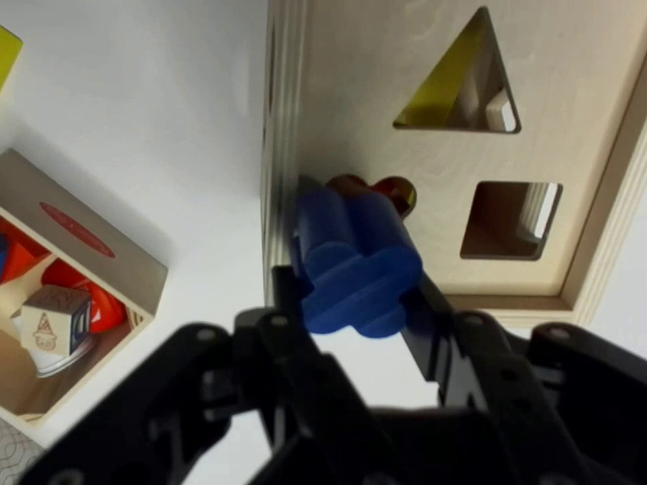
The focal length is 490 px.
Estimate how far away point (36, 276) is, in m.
0.350
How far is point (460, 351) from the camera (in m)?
0.111
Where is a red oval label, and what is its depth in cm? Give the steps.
Pixel: (70, 224)
Edges: (40, 202), (114, 257)
Size in the image = √((114 − 40)² + (257 − 202)²) = 92 px
Physical size ≈ 5.5 cm
Depth = focal length × physical size ÷ size in the image = 490 × 5.5 ÷ 92 = 29.3 cm
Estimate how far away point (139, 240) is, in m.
0.349
